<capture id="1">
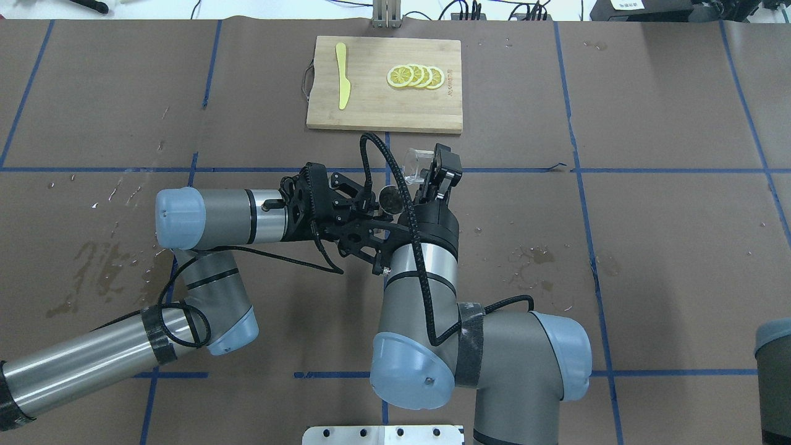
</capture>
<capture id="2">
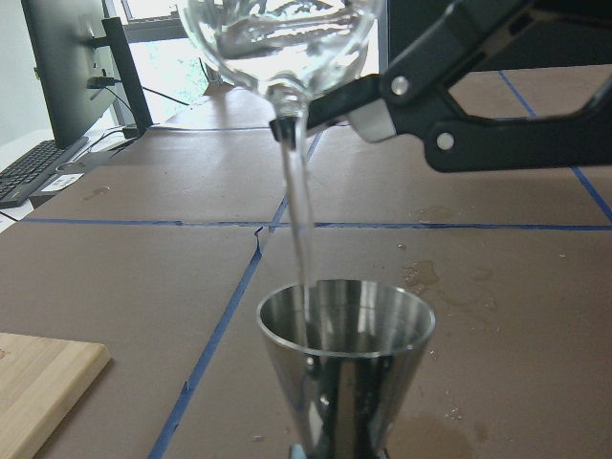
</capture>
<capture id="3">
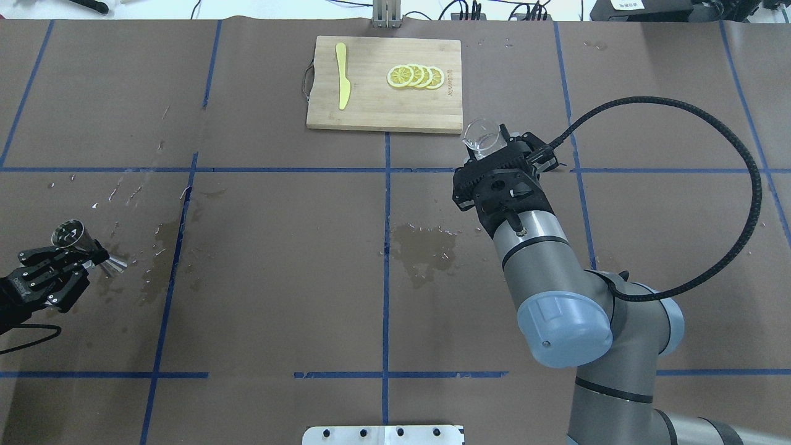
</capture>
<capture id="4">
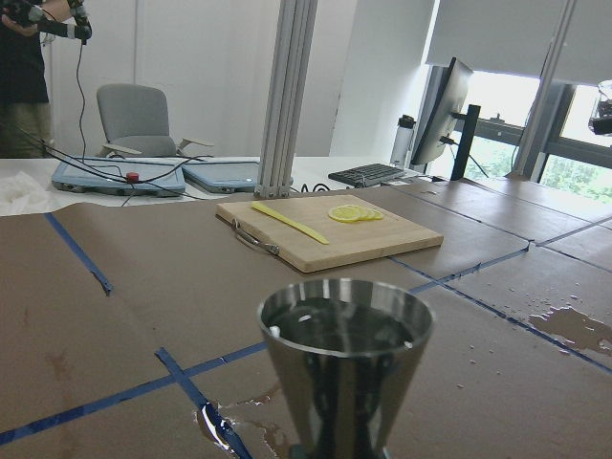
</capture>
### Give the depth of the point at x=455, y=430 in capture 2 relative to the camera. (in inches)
11.9 inches.

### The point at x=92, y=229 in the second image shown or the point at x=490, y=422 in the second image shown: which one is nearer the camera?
The point at x=490, y=422 in the second image shown.

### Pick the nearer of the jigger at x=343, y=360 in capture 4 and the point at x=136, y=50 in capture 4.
The jigger at x=343, y=360 in capture 4.

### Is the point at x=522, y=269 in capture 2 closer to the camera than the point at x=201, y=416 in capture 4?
No.

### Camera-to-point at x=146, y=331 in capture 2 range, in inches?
16.7 inches.

